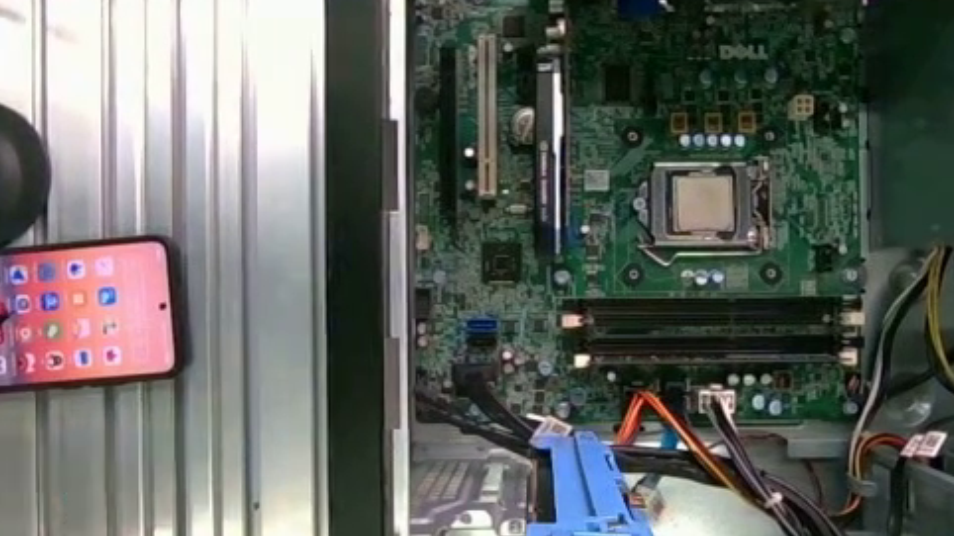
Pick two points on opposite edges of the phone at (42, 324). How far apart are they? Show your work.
Actual size ≈ 7.7 cm
Endpoints: (36, 247), (47, 387)
Apparent size = √((47 − 36)² + (387 − 247)²) = 140 px
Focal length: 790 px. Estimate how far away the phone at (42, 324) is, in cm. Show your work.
Depth = focal length × actual size / apparent size = 790 × 7.7 / 140 = 43.5 cm
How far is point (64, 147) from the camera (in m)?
0.440
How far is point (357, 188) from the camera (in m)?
0.268
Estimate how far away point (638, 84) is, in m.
0.424
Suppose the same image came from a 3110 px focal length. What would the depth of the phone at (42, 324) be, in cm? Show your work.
Depth = focal length × actual size / apparent size = 3110 × 7.7 / 140 = 171.1 cm
